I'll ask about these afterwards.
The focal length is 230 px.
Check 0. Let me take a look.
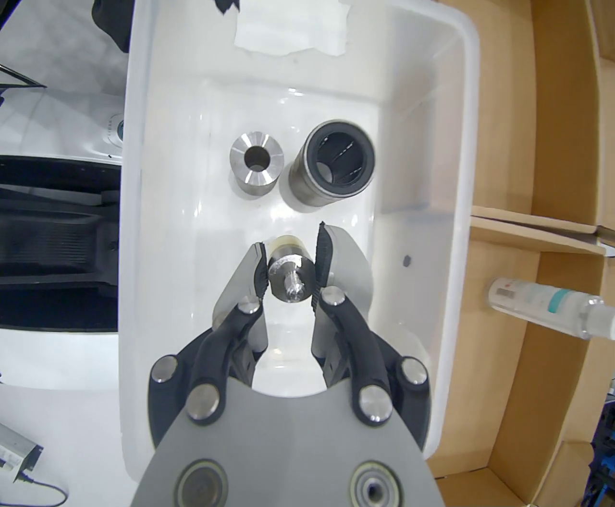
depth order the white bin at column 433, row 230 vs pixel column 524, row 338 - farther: pixel column 524, row 338
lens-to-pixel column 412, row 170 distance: 18 cm
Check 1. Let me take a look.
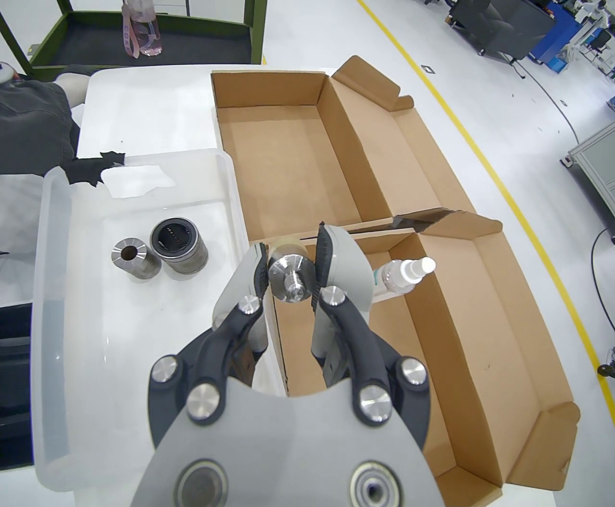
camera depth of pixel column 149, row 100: 41 cm
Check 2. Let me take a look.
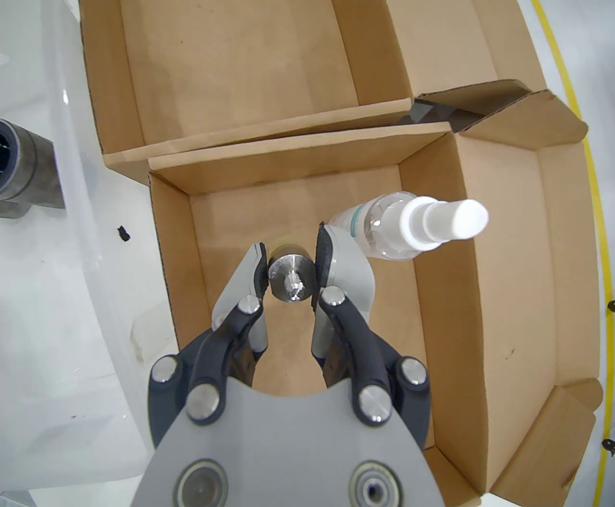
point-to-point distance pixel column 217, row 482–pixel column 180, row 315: 12 cm
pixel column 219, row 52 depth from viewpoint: 20 cm
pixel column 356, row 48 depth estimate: 20 cm
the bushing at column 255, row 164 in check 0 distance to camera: 17 cm
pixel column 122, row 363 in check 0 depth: 11 cm
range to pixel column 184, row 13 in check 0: 13 cm
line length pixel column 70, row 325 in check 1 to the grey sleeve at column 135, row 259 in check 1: 12 cm
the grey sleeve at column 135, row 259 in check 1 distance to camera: 25 cm
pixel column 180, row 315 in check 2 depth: 15 cm
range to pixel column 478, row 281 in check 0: 25 cm
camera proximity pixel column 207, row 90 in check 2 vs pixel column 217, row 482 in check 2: pixel column 217, row 482 in check 2
